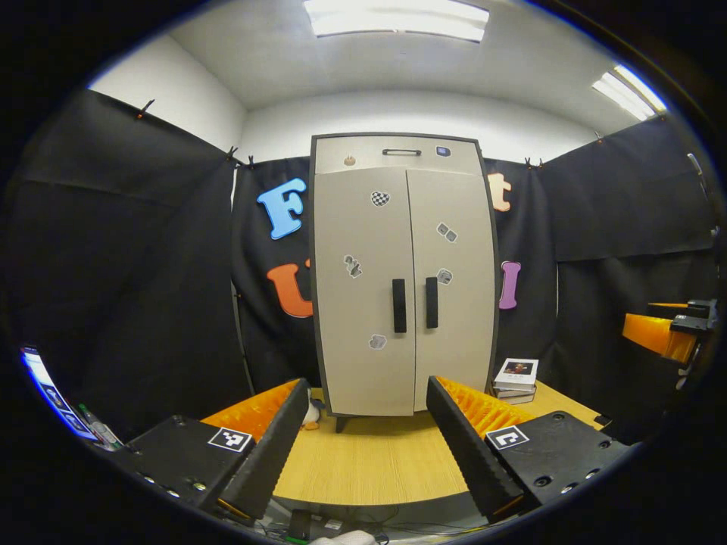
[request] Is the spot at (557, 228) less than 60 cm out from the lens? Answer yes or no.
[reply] No.
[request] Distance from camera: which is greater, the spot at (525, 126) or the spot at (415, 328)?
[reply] The spot at (525, 126).
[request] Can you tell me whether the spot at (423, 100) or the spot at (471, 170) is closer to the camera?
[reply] The spot at (471, 170).
